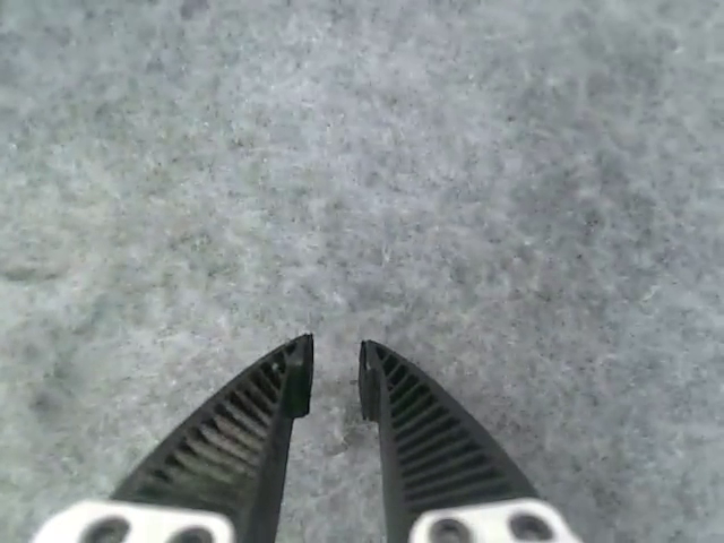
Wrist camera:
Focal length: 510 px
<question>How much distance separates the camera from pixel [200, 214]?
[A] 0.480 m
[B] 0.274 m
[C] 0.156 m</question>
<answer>C</answer>
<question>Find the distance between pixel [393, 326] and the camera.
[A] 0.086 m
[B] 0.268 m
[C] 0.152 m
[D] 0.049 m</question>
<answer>C</answer>
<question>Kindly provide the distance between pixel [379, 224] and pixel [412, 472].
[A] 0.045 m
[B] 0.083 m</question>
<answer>B</answer>
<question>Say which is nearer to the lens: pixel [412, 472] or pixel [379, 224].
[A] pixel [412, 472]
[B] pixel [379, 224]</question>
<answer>A</answer>
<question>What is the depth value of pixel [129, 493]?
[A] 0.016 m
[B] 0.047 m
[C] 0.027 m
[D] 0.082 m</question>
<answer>D</answer>
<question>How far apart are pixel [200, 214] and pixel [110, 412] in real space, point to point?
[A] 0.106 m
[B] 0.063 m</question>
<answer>B</answer>
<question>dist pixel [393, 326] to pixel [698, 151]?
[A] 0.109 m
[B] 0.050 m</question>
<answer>A</answer>
